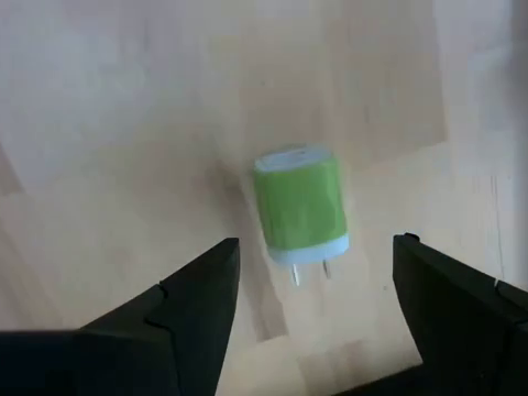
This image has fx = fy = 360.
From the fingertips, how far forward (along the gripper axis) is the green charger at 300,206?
Around 0.9 in to go.
